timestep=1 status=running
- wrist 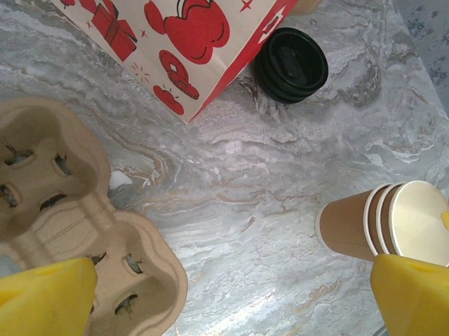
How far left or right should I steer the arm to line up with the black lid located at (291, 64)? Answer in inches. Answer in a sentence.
In the left-right direction, the black lid located at (291, 64) is displaced from the claw by 3.0 inches right.
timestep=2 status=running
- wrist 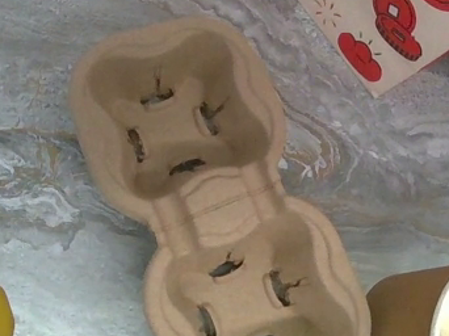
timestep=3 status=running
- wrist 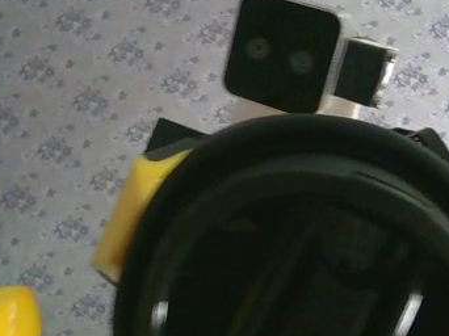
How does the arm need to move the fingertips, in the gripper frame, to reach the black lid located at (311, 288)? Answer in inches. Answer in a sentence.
Seen from the gripper's frame, the fingertips reach the black lid located at (311, 288) by moving 0.3 inches right, 0.0 inches up and 0.2 inches forward.
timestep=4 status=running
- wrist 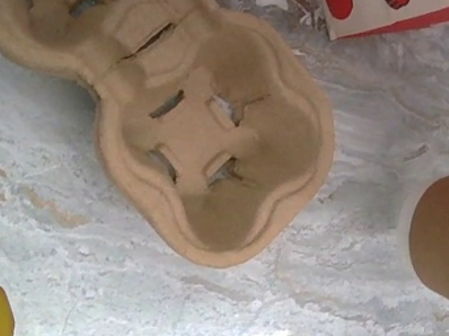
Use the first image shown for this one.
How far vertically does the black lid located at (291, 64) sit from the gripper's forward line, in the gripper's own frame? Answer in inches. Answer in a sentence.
In the eye-in-hand camera, the up/down gap between the gripper's aim and the black lid located at (291, 64) is 1.6 inches up.
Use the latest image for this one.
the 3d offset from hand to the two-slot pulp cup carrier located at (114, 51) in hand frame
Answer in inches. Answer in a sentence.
In gripper coordinates, the offset from the fingertips to the two-slot pulp cup carrier located at (114, 51) is 2.5 inches left, 0.2 inches up and 5.3 inches forward.
